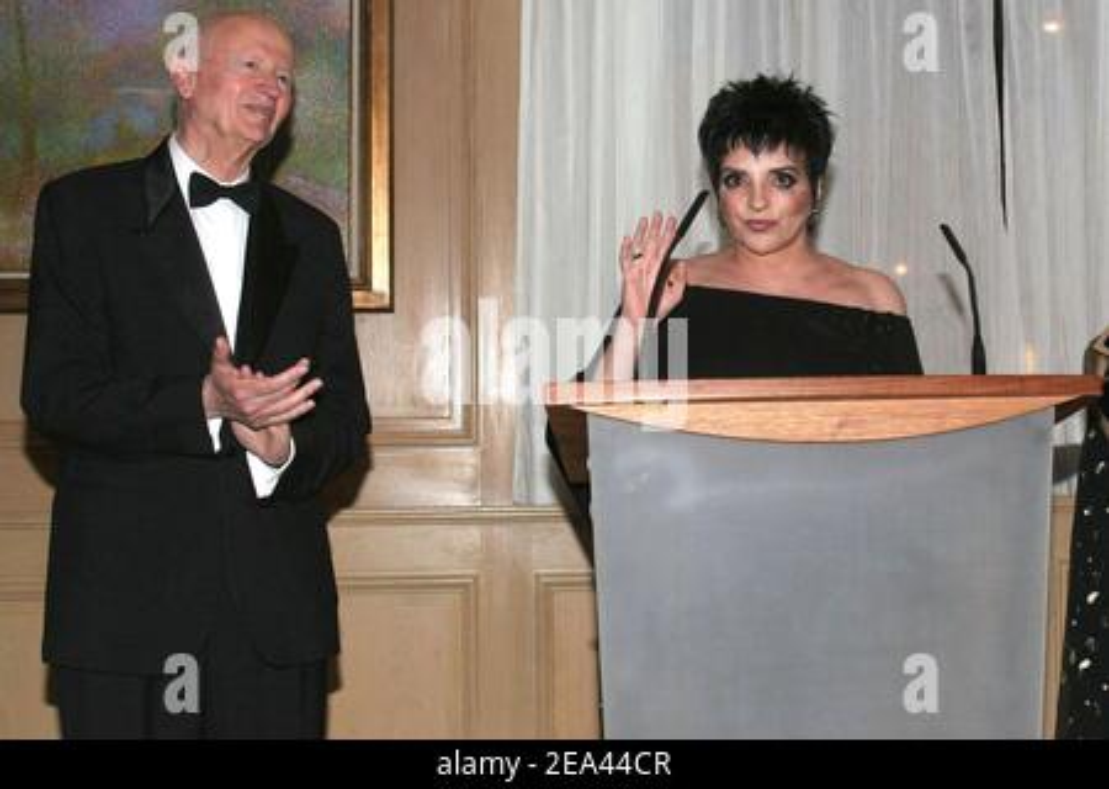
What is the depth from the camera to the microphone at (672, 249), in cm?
275.0
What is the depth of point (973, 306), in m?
2.661
